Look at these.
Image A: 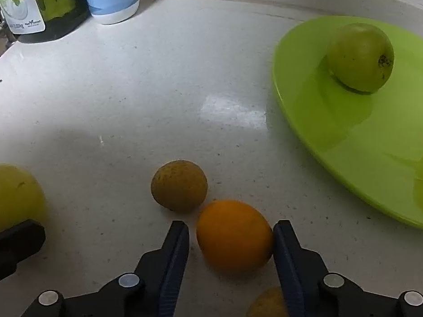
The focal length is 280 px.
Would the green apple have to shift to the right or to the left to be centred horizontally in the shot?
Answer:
Left.
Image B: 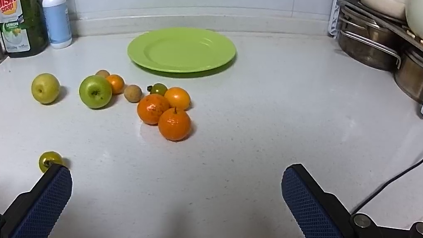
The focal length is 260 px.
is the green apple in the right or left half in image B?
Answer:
Left.
